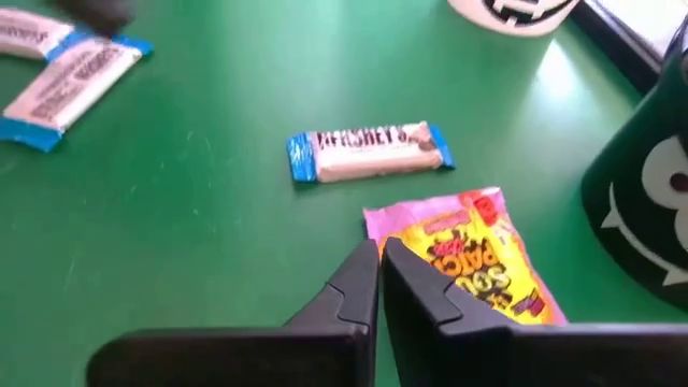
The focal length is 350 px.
Give me the difference in range between the white-and-blue bar seen at column 371, row 148 and the spot at pixel column 168, row 231, the first being farther.
A: 31 mm
B: 15 mm
A
What's the depth to the yellow-and-pink packet seen at column 478, row 263?
A: 229 mm
B: 110 mm
C: 76 mm
D: 159 mm
D
From where this photo was taken, how far away is the spot at pixel column 102, row 317?
A: 138 mm
B: 272 mm
A
farther from camera: the spot at pixel column 249, row 181 or the spot at pixel column 44, row 320?
A: the spot at pixel column 44, row 320
B: the spot at pixel column 249, row 181
B
what depth is the spot at pixel column 268, row 284 at
A: 153 mm
B: 80 mm
A
